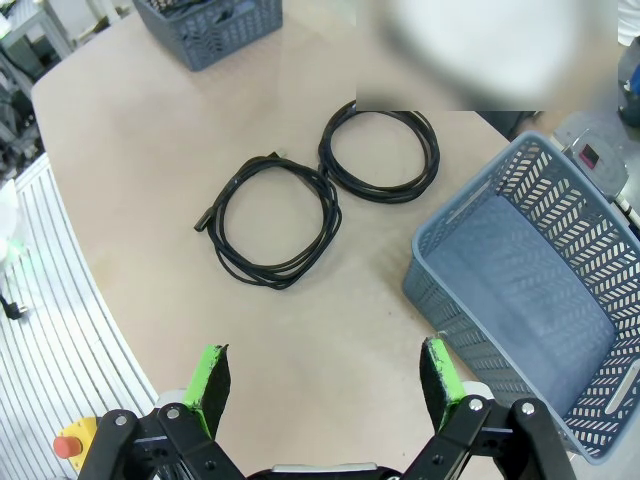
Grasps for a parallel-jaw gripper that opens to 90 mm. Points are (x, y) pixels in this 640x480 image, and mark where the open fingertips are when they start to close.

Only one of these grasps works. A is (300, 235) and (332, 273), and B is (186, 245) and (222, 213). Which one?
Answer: A

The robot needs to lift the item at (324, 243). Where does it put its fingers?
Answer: [[307, 238], [335, 255]]

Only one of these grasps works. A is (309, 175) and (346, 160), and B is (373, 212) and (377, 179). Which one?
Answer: B

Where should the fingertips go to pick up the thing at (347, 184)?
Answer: [[314, 139], [338, 143]]

